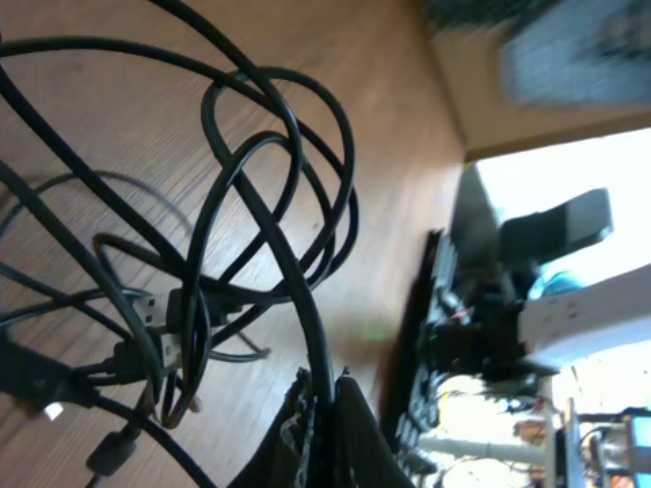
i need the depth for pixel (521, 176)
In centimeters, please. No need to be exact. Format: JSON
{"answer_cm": 243}
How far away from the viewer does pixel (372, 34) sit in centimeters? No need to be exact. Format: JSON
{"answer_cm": 59}
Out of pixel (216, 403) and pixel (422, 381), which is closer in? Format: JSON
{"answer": "pixel (216, 403)"}
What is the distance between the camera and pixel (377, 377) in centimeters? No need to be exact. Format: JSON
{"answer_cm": 49}
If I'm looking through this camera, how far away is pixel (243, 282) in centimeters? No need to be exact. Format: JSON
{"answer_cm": 34}
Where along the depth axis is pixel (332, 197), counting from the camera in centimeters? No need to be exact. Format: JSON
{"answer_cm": 46}
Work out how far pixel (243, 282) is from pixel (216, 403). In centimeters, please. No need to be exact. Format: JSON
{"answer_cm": 9}
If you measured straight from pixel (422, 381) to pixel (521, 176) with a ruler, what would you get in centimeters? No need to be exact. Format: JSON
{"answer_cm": 223}
